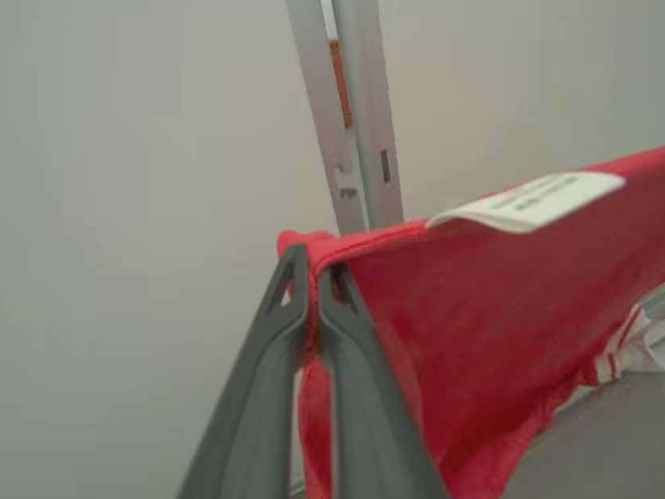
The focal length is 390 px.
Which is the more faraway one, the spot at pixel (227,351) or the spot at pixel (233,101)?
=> Looks like the spot at pixel (227,351).
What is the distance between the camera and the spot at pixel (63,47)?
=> It's about 25.1 cm away.
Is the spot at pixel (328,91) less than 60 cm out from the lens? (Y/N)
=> Y
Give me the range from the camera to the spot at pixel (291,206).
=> 36.1 cm, roughly.
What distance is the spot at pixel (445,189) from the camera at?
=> I'd say 41.7 cm.
